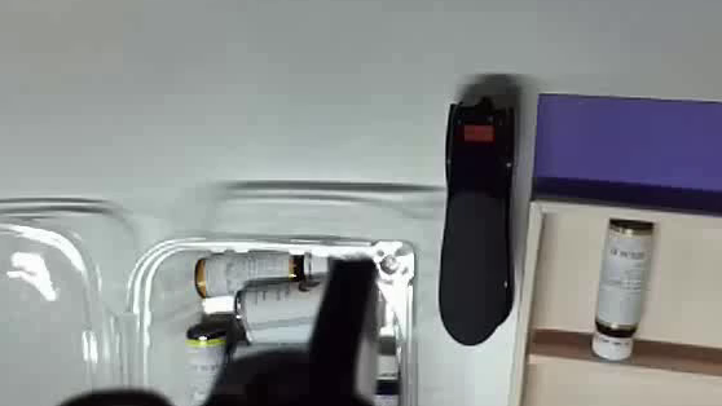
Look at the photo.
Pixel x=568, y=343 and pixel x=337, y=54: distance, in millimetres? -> 211 millimetres
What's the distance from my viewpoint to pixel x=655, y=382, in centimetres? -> 52.9 centimetres
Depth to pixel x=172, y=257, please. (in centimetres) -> 57.7 centimetres
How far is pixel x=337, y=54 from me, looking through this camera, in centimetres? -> 53.6 centimetres
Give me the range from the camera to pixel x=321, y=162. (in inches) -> 21.6 inches
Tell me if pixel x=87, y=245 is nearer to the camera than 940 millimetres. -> yes
